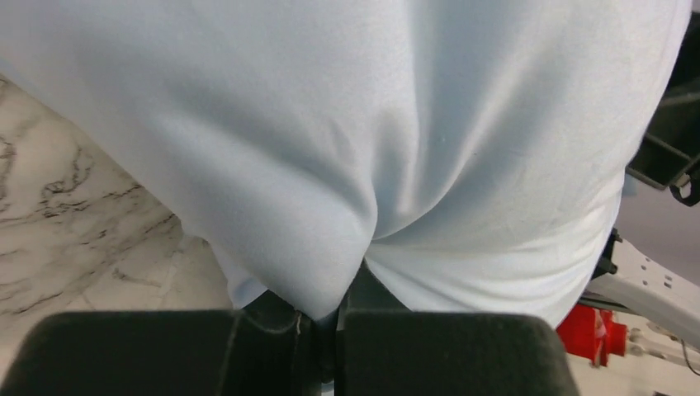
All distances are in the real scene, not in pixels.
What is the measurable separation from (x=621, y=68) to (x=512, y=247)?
7.3cm

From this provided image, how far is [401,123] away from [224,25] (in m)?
0.054

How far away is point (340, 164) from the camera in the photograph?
10.0 cm

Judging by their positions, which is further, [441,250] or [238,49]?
[441,250]

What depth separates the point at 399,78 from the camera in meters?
0.101

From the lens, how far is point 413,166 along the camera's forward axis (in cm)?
11.1

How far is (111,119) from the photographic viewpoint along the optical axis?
10.4cm

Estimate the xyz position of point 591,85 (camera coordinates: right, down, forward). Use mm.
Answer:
(80, -39, 119)

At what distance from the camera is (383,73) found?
98 mm

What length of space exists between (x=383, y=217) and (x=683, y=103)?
21.7 centimetres

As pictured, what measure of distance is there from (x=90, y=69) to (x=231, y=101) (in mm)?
44

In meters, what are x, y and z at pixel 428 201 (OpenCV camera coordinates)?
(0.024, 0.000, 0.117)

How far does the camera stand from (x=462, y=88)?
0.361ft

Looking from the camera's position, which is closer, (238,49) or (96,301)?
(238,49)

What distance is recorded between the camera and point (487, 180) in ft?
0.398

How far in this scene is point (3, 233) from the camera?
15.3 centimetres

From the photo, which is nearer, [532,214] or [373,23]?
[373,23]
